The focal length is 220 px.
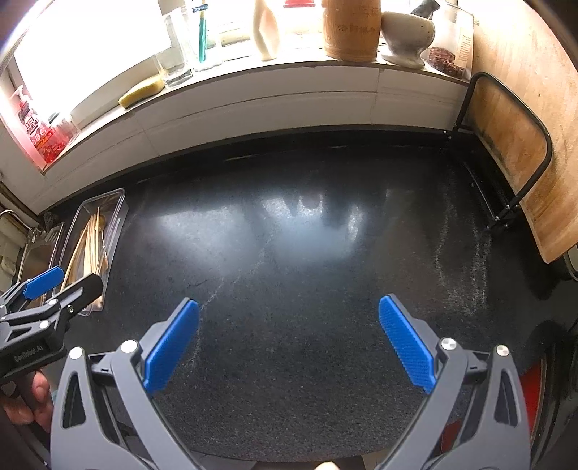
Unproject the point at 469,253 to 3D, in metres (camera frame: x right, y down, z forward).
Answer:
(0.297, 0.028, 0.279)

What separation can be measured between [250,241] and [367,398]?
27.6 cm

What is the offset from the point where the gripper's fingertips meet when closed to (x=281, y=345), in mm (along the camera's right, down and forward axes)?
(-12, 99, 126)

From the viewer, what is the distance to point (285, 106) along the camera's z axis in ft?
1.132

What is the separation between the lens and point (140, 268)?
0.326 m

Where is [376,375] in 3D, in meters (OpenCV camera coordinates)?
(0.107, 0.173, 0.222)

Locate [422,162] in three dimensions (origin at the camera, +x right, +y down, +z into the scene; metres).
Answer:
(0.269, -0.153, 0.377)

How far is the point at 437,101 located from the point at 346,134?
216 millimetres

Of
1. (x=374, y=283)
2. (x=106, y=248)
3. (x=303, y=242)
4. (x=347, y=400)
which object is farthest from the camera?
(x=106, y=248)

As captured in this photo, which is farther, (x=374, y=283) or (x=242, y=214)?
(x=242, y=214)

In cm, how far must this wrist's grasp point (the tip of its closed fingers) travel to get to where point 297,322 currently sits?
15.6

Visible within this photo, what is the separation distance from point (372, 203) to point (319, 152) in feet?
0.492

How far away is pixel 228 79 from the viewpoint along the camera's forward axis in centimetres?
28.5

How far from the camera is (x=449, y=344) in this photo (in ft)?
0.203

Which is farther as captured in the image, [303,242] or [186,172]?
[186,172]

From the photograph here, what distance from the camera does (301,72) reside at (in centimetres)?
28.5

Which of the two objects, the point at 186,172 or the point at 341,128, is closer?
the point at 341,128

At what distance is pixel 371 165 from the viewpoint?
1.247 ft

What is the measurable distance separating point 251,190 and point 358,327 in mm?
275

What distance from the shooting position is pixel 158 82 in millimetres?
272

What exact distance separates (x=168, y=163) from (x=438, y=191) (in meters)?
0.548

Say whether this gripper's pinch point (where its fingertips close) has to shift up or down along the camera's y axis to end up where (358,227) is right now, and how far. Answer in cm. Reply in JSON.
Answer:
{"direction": "up", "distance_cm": 5.1}

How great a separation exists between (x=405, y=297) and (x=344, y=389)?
146mm

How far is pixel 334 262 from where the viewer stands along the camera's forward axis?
30.1 cm

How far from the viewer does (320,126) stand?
0.386 meters

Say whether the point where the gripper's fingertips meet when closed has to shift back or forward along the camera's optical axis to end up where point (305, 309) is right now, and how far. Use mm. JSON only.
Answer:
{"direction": "forward", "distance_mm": 145}

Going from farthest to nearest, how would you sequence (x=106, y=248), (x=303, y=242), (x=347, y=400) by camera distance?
1. (x=106, y=248)
2. (x=303, y=242)
3. (x=347, y=400)
